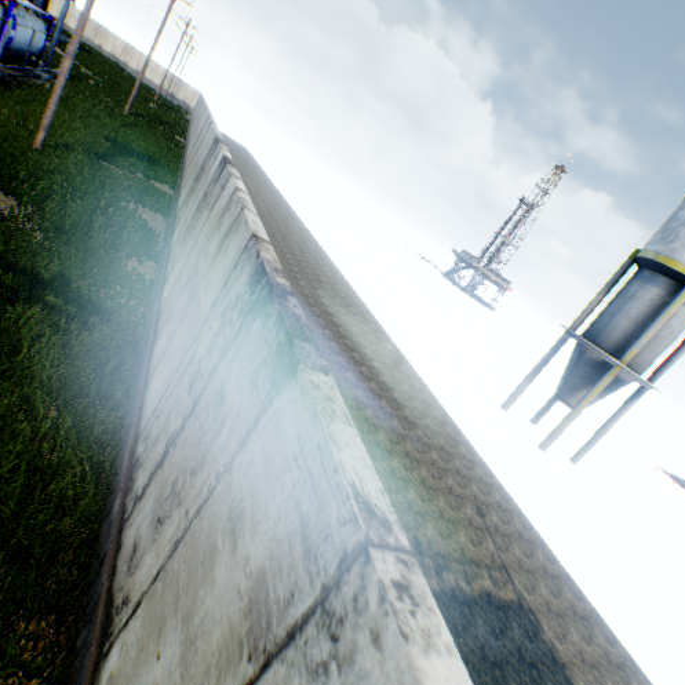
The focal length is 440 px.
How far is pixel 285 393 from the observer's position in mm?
2403

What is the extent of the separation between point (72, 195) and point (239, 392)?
484 inches

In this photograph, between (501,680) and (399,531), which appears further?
(501,680)

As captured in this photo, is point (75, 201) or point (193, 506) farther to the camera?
point (75, 201)

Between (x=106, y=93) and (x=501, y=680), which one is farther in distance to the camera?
(x=106, y=93)

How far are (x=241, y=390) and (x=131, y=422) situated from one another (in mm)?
3711

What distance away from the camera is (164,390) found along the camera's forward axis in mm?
5133

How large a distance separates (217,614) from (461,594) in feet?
23.6

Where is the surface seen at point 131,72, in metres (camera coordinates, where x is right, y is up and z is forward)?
(-33.13, 42.43, 71.09)

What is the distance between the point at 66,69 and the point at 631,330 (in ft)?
76.1

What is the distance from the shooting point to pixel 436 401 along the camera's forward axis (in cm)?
1708

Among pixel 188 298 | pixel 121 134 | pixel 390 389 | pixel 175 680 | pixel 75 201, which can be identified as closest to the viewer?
pixel 175 680

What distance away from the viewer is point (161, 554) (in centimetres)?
305

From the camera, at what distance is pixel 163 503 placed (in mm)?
3483

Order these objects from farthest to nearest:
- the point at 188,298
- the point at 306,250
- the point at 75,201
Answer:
the point at 306,250
the point at 75,201
the point at 188,298

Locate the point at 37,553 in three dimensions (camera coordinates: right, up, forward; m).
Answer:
(-2.98, -2.07, 4.35)

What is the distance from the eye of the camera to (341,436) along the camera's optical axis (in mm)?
1962

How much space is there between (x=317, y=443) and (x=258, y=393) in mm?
903

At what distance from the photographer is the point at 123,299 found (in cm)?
997

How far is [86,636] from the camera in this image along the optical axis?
371 centimetres

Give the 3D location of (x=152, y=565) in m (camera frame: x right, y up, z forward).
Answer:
(-1.35, -1.59, 3.13)

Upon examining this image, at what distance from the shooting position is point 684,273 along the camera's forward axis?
18.0m

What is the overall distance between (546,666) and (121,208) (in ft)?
52.2
